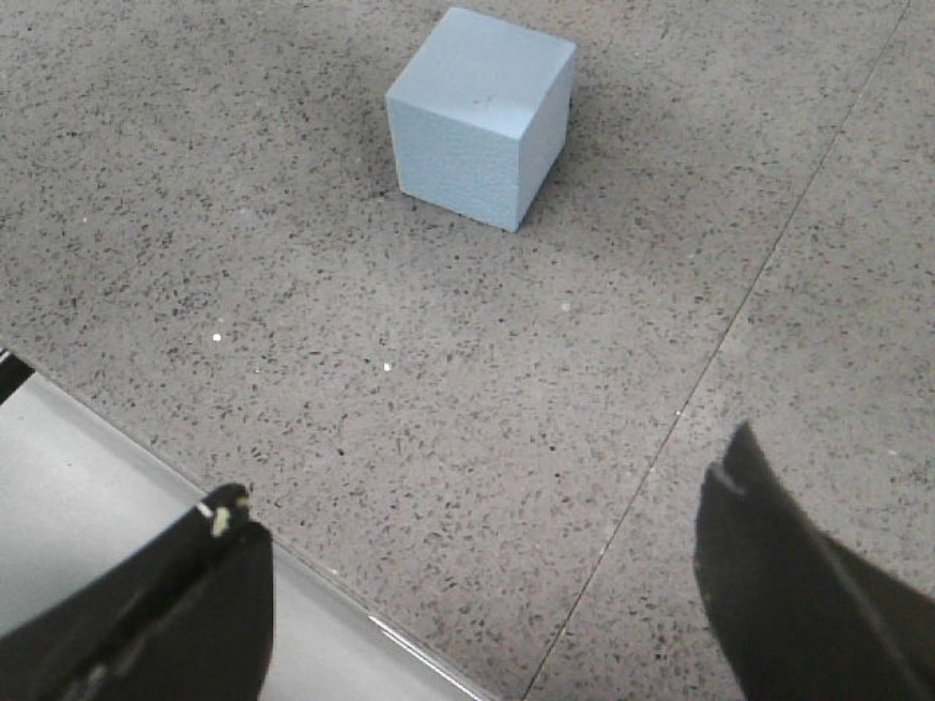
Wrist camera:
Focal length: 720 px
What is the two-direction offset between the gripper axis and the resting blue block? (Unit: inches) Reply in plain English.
0.1 inches to the right and 2.0 inches up to line up with the resting blue block.
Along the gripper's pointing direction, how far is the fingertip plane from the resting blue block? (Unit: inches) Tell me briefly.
7.6 inches along the approach axis.
